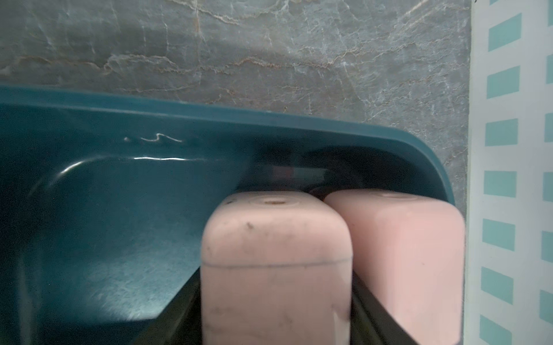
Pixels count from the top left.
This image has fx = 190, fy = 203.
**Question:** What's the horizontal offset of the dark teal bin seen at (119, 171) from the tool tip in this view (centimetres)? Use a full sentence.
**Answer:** Centering the tool tip on the dark teal bin seen at (119, 171) calls for a sideways translation of 9.5 cm to the left.

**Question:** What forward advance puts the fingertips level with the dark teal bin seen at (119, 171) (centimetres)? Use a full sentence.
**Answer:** Along the gripper's pointing direction, the dark teal bin seen at (119, 171) lies ahead of the fingertips by 4.2 cm.

